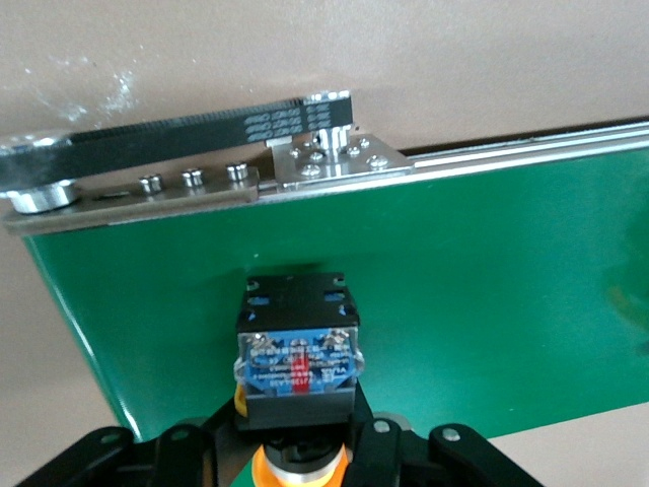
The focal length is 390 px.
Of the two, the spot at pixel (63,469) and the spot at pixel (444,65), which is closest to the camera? the spot at pixel (63,469)
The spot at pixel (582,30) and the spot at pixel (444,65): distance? 72 mm
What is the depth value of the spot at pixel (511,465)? 98 mm
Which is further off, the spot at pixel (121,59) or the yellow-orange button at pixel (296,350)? the spot at pixel (121,59)
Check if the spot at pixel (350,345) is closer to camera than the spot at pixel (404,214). yep
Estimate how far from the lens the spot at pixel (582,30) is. 193 mm
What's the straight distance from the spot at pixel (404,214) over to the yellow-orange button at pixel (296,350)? 63 mm
